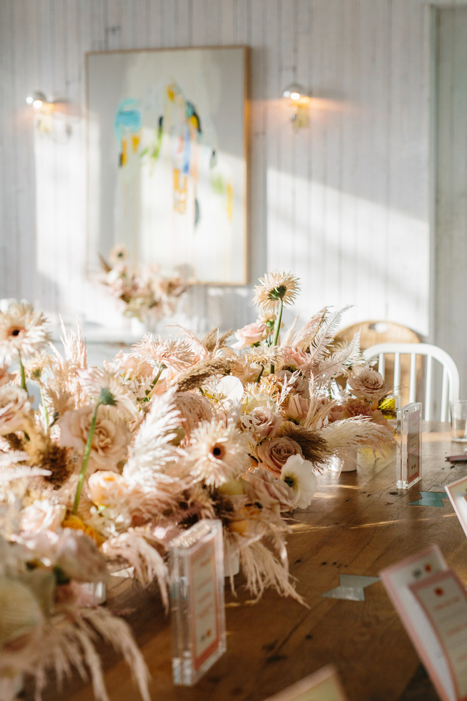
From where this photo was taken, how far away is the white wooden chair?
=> 4.46 meters
